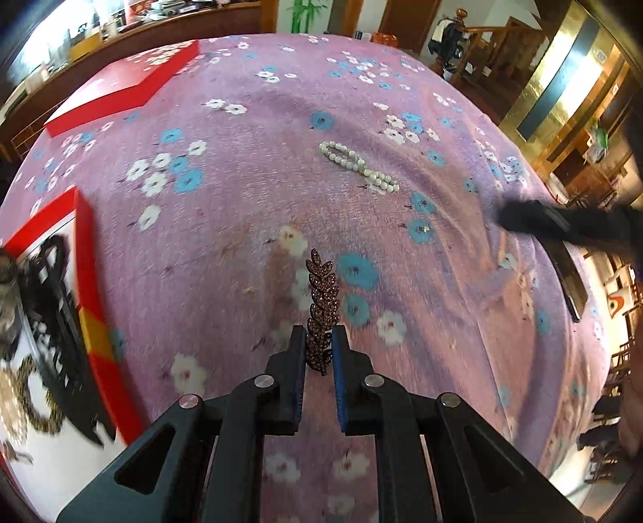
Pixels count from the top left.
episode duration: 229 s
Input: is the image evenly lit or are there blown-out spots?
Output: The table is clearly lit, but the window area at the top left is blown out.
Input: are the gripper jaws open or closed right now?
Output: Open
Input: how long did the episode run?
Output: The episode ran for 229 s.
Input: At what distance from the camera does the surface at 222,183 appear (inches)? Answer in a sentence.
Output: I'd say 6.6 inches.
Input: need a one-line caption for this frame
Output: A gripper reaches toward a brown leaf-shaped hair accessory on a floral tablecloth, with a string of pale beads further back.
